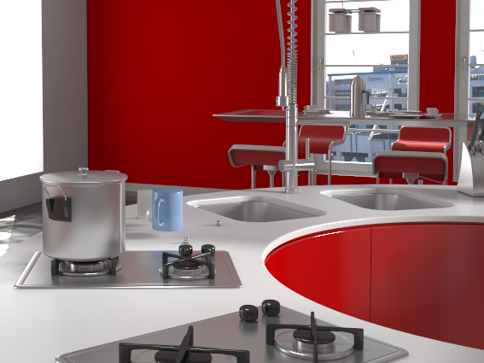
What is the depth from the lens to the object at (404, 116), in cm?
490.8
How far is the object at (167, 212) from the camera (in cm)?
195.4
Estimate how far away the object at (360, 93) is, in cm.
525.8
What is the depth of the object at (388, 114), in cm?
516.9
